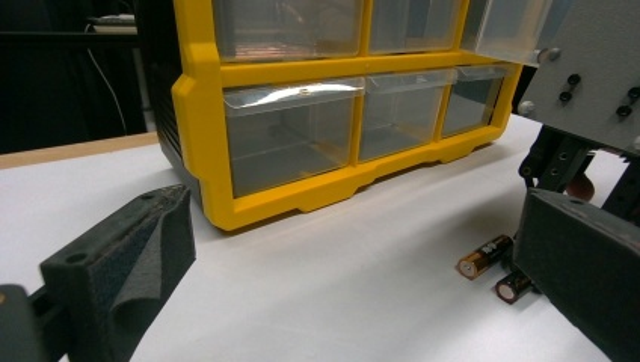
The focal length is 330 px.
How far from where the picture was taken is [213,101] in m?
0.189

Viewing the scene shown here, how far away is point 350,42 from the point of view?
24.4 centimetres

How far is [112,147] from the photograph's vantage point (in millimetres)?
378

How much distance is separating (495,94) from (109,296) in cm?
45.1

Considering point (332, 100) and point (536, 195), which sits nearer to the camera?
point (536, 195)

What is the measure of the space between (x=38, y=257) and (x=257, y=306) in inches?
5.99

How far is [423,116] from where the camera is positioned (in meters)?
0.335

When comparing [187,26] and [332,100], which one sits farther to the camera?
[332,100]

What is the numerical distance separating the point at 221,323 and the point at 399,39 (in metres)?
0.247

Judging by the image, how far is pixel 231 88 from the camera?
199mm

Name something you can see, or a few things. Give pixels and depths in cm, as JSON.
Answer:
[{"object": "yellow drawer organiser", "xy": [249, 144], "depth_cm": 22.9}]

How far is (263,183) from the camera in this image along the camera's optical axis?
0.822ft

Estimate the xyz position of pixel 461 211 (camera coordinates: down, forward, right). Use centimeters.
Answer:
(2.7, 28.9, 12.4)

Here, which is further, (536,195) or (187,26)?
(187,26)

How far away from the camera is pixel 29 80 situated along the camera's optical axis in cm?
107.8

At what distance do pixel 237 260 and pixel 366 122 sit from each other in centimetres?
15.8

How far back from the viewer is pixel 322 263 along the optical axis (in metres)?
0.222

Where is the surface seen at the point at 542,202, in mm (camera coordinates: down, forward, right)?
(5, 78, 53)
